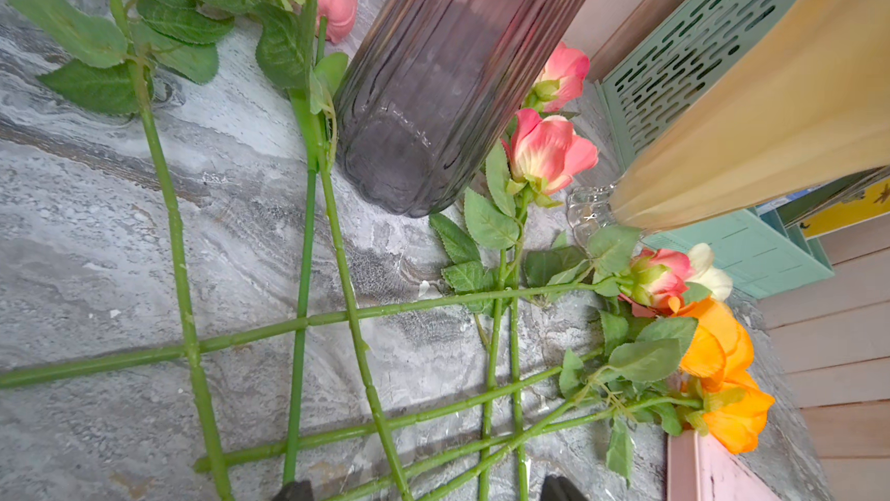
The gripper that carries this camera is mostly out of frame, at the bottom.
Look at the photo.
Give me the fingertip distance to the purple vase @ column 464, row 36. 6.7 inches
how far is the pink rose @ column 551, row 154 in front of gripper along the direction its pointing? 8.8 inches
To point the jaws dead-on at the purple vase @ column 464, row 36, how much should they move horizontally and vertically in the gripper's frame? right: 0.7 inches, then up: 4.5 inches
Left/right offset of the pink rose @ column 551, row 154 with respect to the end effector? right: 3.8 inches
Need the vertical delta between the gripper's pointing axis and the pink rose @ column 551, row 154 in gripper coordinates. up: 2.2 inches
